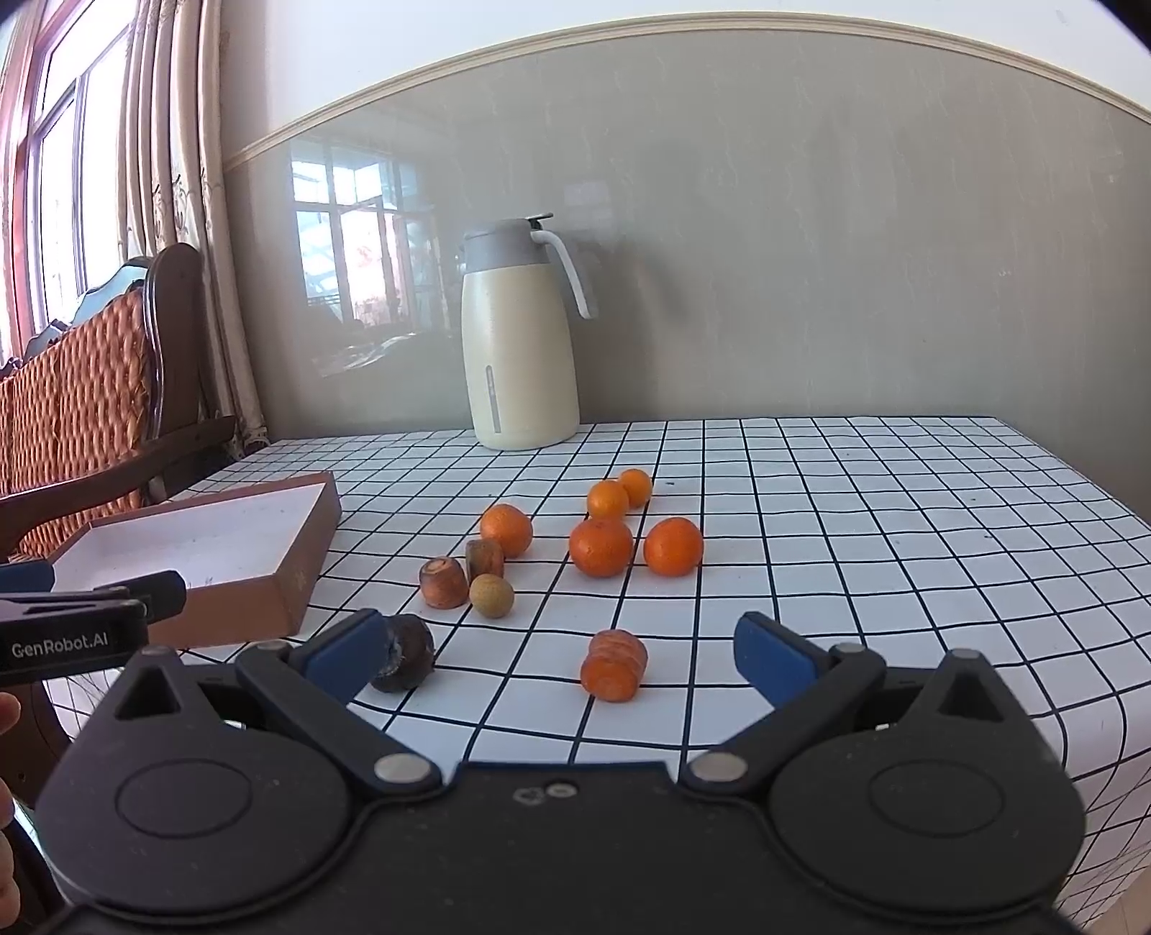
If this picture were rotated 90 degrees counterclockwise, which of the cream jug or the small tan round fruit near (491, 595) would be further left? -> the cream jug
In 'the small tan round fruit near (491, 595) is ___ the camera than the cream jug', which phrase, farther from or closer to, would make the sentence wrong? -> farther from
